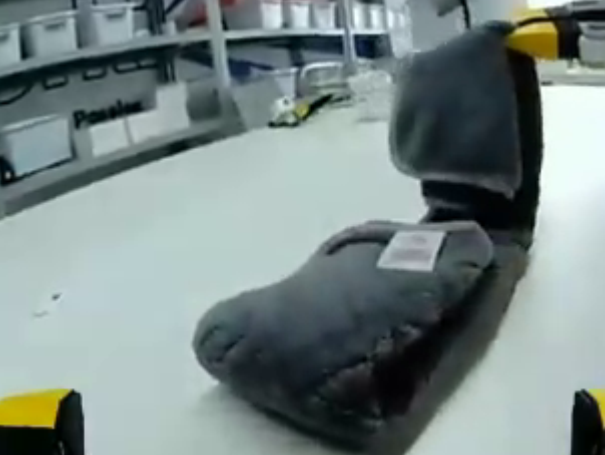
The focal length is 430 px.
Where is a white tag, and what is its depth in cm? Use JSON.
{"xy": [411, 251], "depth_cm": 22.7}
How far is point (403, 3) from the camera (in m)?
4.730
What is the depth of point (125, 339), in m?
0.272
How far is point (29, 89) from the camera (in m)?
2.035
